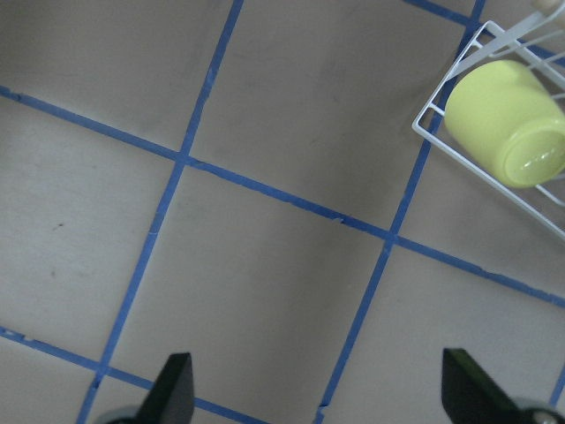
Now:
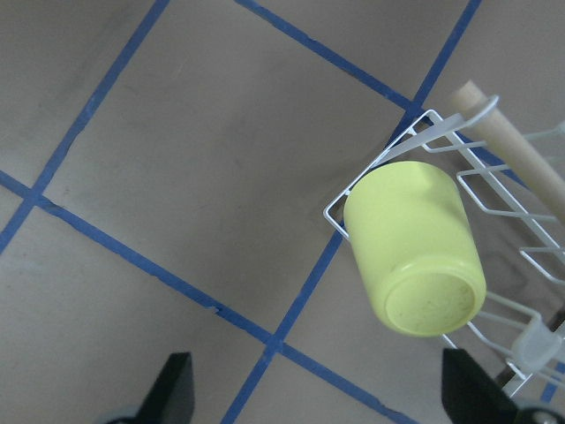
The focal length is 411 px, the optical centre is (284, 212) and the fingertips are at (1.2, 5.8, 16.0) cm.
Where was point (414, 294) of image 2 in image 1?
[525, 152]
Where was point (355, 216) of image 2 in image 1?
[463, 110]
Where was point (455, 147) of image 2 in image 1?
[512, 49]
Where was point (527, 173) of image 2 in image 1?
out of view
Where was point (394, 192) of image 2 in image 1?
[491, 85]
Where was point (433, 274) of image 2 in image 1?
[539, 133]
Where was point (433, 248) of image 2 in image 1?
[534, 116]
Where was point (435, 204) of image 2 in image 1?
[526, 86]
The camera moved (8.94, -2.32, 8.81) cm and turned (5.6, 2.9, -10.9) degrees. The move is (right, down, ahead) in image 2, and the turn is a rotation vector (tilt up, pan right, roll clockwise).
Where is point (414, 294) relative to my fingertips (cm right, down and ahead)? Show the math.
Match in image 1: (525, 152)
Lens distortion: small
With the camera's turn undone = (525, 152) rotated by (-5.6, -2.9, 10.9) degrees = (500, 237)
Parallax in x = 500 - 414 = 86 px
Pixels from centre = 500 - 284 = 216 px
Depth = (focal length * move right - pixels from centre * move ahead) / parallax = (411 * 8.94 - 216 * 8.81) / 86 = (3674.34 - 1902.96) / 86 = 1771.38 / 86 = 20.6 cm
Right of the camera = (x - centre x) * depth / focal length = (414 - 284) * 20.6 / 411 = 6.5 cm
Down from the camera = (y - centre y) * depth / focal length = (294 - 212) * 20.6 / 411 = 4.1 cm
From the fingertips = (right, down, depth) - fingertips = (6.5, 4.1, 20.6) - (1.2, 5.8, 16.0) = (5.3, -1.7, 4.6) cm
Between the fingers? no
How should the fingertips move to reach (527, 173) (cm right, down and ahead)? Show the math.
Match in image 1: out of view, so can't triangulate
Depth by eye ~ 19.4 cm
Right of the camera = (x - centre x) * depth / focal length = (527 - 284) * 19.4 / 411 = 11.5 cm
Down from the camera = (y - centre y) * depth / focal length = (173 - 212) * 19.4 / 411 = -1.8 cm
From the fingertips = (right, down, depth) - fingertips = (11.5, -1.8, 19.4) - (1.2, 5.8, 16.0) = (10.3, -7.6, 3.4) cm
Between the fingers? no
